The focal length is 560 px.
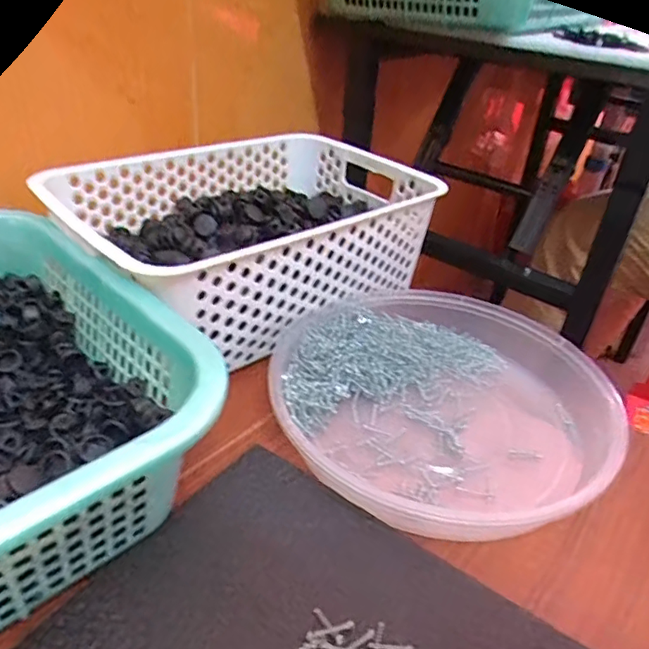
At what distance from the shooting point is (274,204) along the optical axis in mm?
464

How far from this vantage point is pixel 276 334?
438 millimetres

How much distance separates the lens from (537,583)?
298mm

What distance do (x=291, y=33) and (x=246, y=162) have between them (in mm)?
238

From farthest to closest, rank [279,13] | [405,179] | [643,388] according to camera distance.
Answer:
[643,388], [279,13], [405,179]

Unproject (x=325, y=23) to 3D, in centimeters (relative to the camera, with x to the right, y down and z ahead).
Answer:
(0.1, -35.6, 66.3)

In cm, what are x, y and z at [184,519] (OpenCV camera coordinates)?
(-7.9, 11.0, 31.6)

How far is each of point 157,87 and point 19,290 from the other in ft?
0.913

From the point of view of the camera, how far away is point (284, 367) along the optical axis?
0.407m

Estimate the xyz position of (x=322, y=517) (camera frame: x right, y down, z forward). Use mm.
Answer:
(-1, 111, 323)

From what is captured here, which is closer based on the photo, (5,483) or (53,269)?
(5,483)

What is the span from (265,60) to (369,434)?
515 millimetres

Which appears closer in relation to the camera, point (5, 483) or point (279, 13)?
point (5, 483)

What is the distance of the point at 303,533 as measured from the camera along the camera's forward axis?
1.030 feet

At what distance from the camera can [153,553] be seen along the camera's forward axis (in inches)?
11.63

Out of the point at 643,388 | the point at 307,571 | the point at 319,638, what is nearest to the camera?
the point at 319,638

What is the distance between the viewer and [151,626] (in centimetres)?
26.5

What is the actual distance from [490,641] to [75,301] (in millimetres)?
320

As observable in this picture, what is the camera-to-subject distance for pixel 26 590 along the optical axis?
9.94 inches

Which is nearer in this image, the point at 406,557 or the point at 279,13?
the point at 406,557

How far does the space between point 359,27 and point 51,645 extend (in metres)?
0.629

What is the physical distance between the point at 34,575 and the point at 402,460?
21.6cm

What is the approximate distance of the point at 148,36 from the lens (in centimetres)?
54.3
